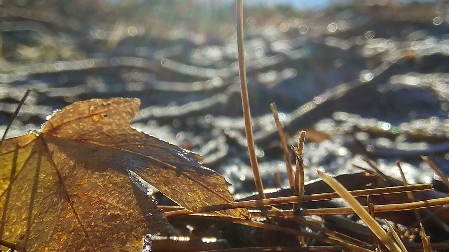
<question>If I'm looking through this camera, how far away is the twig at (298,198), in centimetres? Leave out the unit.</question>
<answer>10.6</answer>
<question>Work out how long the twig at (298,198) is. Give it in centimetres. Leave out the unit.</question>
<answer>6.0</answer>
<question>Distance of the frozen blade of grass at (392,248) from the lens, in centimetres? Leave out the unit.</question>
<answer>7.8</answer>
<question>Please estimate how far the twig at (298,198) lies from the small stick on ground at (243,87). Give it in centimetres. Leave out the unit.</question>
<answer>2.8</answer>
